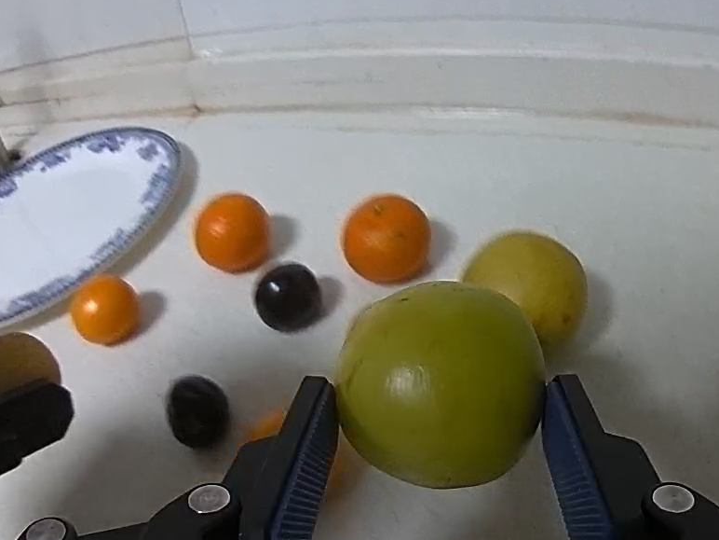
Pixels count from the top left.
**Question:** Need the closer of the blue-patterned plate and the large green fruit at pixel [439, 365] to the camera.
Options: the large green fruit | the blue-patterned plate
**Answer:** the large green fruit

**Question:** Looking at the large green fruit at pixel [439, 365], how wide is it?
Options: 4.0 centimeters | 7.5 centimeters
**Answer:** 4.0 centimeters

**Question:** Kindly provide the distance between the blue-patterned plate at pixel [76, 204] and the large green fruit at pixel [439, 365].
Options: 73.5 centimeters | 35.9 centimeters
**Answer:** 35.9 centimeters

